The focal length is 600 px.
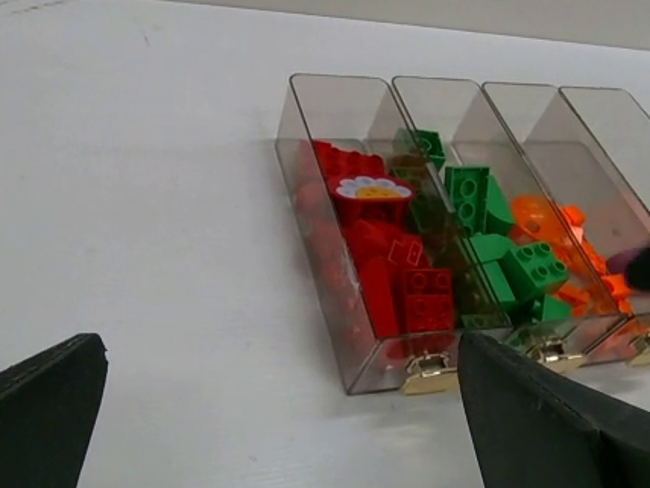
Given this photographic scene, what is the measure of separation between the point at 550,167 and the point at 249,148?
26.1 cm

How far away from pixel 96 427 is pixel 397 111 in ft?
0.966

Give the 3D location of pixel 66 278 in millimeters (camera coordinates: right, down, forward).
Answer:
(-154, 21, 347)

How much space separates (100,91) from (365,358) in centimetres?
30.1

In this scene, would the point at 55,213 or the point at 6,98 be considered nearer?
the point at 55,213

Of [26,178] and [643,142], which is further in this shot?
[643,142]

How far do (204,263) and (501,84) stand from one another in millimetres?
278

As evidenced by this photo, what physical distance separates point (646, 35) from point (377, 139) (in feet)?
1.485

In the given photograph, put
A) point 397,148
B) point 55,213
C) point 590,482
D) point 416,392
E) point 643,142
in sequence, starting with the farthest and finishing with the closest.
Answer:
point 643,142
point 397,148
point 55,213
point 416,392
point 590,482

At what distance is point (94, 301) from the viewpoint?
343 mm

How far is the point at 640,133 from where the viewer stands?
0.530m

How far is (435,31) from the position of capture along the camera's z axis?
0.649 m

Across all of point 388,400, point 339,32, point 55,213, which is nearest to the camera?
point 388,400

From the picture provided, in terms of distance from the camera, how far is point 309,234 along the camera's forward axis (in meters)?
0.402

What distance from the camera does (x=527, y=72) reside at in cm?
64.3

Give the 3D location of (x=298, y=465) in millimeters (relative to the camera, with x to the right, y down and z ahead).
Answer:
(-14, 118, 310)

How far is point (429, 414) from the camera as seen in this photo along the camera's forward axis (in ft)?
1.150

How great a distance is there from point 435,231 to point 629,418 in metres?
0.309

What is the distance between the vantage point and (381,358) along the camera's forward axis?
1.035 ft

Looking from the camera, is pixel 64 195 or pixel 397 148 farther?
pixel 397 148

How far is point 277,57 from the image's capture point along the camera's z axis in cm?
54.7

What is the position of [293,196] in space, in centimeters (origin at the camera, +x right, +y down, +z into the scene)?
(-2.3, -3.3, 42.8)

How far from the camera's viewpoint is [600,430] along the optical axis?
0.272 feet
